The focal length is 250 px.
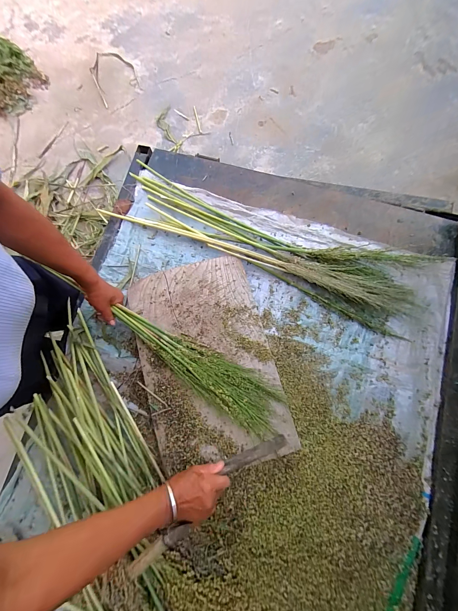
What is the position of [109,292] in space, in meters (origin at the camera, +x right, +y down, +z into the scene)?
(-0.255, -0.028, 0.521)

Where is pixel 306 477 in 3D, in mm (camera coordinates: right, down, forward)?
(169, 373, 533)

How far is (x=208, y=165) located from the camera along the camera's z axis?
0.721 metres

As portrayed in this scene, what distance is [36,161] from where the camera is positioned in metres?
1.344

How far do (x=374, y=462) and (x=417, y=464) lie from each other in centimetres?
11.0

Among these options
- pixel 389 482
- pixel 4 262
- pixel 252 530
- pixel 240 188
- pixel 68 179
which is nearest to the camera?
pixel 4 262

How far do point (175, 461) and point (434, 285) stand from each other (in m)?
0.779

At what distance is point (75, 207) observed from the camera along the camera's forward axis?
4.137 ft

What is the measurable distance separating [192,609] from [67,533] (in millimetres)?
337

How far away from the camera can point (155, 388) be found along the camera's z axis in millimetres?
565

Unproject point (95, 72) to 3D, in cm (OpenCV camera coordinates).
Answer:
(-79.7, -138.7, 145.8)

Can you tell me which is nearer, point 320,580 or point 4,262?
point 4,262

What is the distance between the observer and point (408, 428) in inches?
23.12

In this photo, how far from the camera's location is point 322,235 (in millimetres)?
696

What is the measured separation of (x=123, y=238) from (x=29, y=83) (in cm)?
158.8

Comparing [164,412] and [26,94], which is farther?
[26,94]

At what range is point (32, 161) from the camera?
1.349 metres

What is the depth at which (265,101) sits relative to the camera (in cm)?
147.0

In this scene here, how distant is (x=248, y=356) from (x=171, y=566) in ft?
1.397

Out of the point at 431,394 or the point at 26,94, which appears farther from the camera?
the point at 26,94

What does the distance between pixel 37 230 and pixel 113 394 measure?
379 millimetres

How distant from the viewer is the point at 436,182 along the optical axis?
142.9cm

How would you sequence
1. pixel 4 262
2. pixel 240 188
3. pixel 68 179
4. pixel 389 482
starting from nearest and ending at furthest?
pixel 4 262
pixel 389 482
pixel 240 188
pixel 68 179
